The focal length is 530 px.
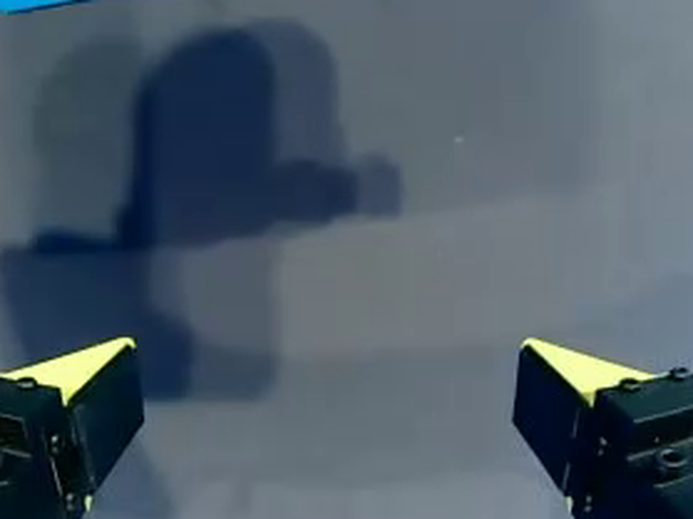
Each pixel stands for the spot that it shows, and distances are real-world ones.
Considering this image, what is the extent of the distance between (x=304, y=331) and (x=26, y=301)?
0.175 meters

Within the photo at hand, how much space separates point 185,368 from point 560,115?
0.286m

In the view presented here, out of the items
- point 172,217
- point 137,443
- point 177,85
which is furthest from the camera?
point 137,443

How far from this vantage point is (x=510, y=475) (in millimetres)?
396

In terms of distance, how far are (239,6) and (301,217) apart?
12.3 cm

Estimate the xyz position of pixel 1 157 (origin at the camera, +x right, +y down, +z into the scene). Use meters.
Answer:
(-0.201, -0.050, 0.255)

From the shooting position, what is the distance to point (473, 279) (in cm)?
33.1

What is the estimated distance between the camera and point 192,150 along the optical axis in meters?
0.275

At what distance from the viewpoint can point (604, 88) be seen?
310 millimetres

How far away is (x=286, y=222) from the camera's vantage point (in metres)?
0.297

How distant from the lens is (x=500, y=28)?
0.285 metres

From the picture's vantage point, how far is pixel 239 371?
1.056ft

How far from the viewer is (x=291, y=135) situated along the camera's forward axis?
0.282 metres

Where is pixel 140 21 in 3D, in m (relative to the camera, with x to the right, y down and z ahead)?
(-0.113, -0.125, 0.247)

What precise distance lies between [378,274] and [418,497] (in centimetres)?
19.7

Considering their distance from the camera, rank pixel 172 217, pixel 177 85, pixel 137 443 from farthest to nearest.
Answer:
pixel 137 443, pixel 172 217, pixel 177 85

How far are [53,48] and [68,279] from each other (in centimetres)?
13.6

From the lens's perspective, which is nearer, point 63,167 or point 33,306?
point 63,167

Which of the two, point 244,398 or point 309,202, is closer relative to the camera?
point 309,202

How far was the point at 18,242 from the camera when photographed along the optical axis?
0.272 metres

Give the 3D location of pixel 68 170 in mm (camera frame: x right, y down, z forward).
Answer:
(-158, -45, 265)

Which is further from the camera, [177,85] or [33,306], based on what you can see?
[33,306]

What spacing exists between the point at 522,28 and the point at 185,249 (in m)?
0.243
